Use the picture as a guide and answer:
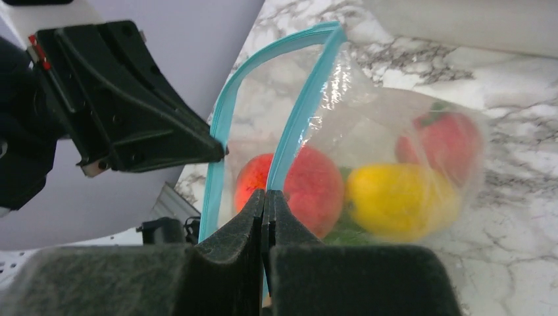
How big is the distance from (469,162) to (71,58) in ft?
1.261

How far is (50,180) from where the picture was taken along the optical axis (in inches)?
23.22

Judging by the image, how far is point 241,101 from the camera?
66.3 cm

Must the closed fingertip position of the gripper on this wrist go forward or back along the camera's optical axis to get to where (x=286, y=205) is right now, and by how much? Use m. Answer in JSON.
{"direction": "back", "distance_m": 0.030}

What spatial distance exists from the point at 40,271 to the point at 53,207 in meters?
0.745

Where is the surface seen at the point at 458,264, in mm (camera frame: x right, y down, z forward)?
(196, 116, 312)

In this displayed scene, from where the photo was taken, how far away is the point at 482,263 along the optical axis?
0.299m

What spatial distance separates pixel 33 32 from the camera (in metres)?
0.174

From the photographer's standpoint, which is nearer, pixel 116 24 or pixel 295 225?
pixel 295 225

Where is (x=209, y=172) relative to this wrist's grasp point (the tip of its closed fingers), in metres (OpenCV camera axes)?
(-0.042, -0.009, 0.047)

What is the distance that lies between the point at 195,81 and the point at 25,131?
516 mm

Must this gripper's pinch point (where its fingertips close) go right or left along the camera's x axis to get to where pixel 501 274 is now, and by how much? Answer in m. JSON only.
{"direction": "right", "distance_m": 0.231}

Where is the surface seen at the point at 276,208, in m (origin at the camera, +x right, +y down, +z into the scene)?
(-0.002, 0.019, 0.113)

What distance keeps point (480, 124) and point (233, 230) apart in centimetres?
36.4

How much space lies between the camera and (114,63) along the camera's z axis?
18.3 centimetres

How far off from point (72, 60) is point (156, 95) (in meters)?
0.052

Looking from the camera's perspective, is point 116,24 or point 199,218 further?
point 199,218

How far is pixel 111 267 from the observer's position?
32 mm

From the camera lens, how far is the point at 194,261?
0.117ft

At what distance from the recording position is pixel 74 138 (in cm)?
19.5

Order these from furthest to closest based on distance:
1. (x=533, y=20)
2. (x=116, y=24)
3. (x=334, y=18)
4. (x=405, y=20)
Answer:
(x=334, y=18) > (x=405, y=20) > (x=533, y=20) > (x=116, y=24)

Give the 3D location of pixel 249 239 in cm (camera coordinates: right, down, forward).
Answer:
(-0.9, 2.3, 8.3)

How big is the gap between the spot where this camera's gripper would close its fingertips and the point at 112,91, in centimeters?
11.9

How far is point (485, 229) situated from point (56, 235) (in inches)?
31.32

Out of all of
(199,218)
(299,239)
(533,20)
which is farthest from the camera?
(199,218)

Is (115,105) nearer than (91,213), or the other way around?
(115,105)

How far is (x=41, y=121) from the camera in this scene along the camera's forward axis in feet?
0.758
